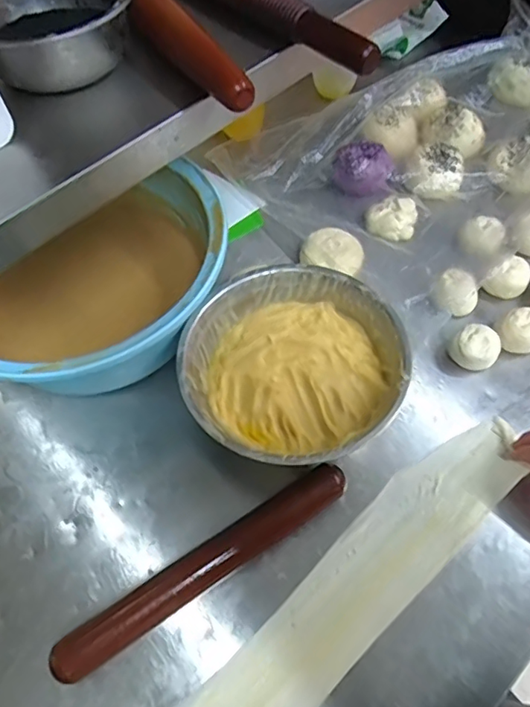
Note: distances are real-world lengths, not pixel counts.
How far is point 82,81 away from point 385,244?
1.404 feet

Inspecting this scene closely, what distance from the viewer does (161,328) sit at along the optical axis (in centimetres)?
56.4

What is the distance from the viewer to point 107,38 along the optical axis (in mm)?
494

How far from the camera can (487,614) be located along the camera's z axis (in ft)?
1.695

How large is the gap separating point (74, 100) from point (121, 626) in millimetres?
516

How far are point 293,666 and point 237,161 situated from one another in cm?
74.0

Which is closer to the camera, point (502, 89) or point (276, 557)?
point (276, 557)

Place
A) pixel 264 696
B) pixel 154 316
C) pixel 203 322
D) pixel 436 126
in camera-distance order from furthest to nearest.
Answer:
pixel 436 126 → pixel 154 316 → pixel 203 322 → pixel 264 696

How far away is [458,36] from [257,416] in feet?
3.437

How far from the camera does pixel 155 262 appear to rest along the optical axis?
72.3cm

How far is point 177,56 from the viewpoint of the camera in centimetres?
50.2

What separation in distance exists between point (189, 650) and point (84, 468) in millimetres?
229

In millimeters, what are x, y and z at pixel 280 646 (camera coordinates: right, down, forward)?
(14, 276, 511)

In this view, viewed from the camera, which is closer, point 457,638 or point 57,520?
point 457,638

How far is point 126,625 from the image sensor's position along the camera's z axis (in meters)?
0.522

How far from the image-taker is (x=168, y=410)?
64.4cm

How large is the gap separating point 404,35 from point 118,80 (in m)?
0.730

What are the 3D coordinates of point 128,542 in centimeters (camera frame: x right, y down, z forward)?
(-14.7, 20.3, 58.4)

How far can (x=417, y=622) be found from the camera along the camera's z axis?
51.6cm

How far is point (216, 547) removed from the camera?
585 mm

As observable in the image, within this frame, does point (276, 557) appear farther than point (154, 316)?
No

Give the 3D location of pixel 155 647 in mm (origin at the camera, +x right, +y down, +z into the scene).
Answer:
(-105, 282, 520)

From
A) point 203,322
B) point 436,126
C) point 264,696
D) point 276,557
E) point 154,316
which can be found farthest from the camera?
point 436,126
